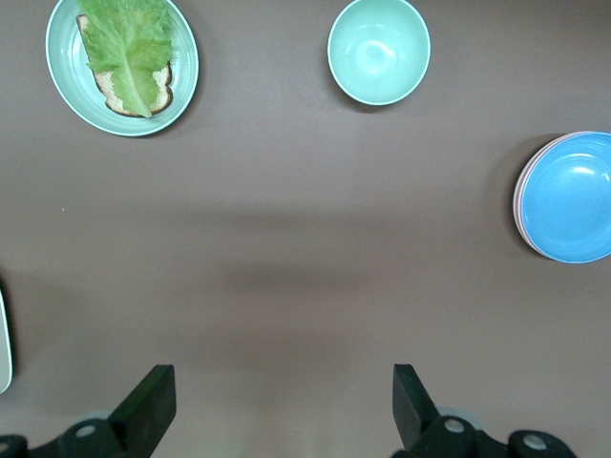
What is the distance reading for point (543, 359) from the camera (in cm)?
65.0

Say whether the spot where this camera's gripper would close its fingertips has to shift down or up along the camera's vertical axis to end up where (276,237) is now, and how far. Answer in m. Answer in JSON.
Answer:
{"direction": "up", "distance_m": 0.056}

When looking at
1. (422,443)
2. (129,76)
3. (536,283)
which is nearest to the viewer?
(422,443)

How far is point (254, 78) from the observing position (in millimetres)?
526

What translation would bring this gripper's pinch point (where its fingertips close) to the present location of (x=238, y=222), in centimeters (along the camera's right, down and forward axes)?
(-9.8, -7.8, 40.8)

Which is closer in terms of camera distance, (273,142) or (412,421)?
(412,421)

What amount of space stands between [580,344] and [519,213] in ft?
0.94

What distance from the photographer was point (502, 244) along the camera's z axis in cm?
59.7

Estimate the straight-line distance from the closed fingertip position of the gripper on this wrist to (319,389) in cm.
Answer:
53.0

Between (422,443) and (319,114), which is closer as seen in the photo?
(422,443)

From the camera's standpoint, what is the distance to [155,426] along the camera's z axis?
13.1 centimetres

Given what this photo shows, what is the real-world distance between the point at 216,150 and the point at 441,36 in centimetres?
36.2

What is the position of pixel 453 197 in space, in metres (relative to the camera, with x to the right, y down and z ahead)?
(0.227, -0.055, 0.576)

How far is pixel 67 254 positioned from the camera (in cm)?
57.7

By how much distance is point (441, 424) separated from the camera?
0.11m

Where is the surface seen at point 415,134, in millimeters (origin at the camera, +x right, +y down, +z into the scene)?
(160, -148, 551)

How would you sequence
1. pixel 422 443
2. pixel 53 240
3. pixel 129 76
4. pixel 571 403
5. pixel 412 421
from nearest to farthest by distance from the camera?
pixel 422 443
pixel 412 421
pixel 129 76
pixel 53 240
pixel 571 403

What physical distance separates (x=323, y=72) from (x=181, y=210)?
11.55 inches

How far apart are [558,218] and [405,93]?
32.4 centimetres

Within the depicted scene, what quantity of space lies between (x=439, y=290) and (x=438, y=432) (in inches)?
21.35

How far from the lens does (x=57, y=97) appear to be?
1.715 feet

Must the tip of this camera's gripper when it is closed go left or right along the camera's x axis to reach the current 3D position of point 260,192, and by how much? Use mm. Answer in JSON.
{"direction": "left", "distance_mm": 63}

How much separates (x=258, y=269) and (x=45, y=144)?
1.190 feet

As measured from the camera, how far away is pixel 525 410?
2.210 feet

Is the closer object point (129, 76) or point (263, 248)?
point (129, 76)

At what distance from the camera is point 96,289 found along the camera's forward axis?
592 millimetres

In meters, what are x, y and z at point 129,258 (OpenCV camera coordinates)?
(-0.283, 0.040, 0.581)
